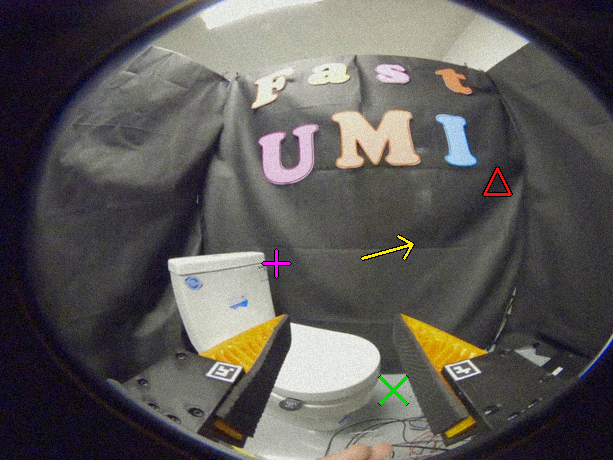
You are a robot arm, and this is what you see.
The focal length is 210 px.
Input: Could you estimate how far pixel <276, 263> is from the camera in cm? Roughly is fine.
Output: Roughly 90 centimeters
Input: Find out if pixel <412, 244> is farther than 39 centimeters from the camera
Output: Yes
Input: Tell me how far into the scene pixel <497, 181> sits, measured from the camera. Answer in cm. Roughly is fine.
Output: Roughly 60 centimeters
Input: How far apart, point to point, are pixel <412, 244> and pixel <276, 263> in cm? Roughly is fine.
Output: Roughly 58 centimeters
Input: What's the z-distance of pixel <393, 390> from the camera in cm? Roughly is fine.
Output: Roughly 54 centimeters
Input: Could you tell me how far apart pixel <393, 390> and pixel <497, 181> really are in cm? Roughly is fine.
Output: Roughly 113 centimeters
